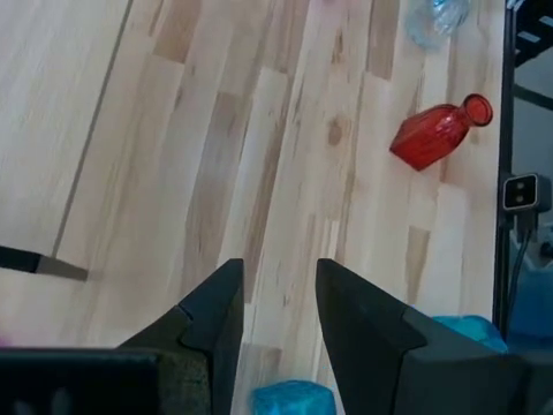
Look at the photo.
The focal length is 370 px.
Query: What's the distance to the surface at (x=471, y=103) from the camera position? Use centimeters. Digits only.
Result: 40.4
Query: What's the distance to the surface at (x=546, y=126) from the camera position? Use centimeters. Digits only.
Result: 191.1
Query: What's the distance to the surface at (x=307, y=208) from the camera position? Use centimeters. Digits only.
Result: 44.2
